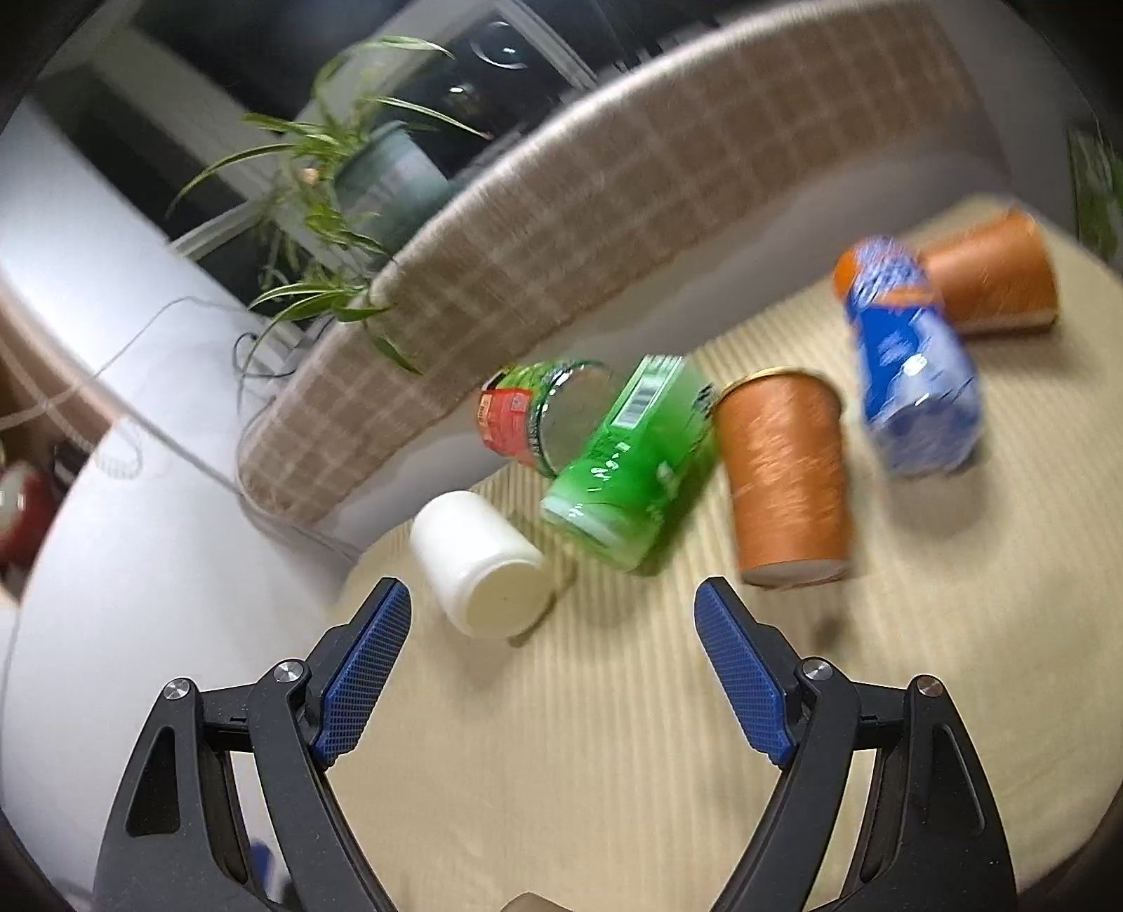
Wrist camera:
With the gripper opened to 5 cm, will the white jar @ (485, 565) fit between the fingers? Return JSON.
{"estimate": false}

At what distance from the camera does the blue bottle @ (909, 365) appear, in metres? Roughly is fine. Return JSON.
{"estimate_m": 0.13}

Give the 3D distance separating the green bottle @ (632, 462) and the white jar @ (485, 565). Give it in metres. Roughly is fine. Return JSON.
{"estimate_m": 0.10}

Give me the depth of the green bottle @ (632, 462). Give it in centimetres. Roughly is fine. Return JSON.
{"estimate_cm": 22}

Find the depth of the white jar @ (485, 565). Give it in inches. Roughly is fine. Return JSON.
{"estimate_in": 9}

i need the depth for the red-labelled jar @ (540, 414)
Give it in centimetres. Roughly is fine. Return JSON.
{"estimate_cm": 26}

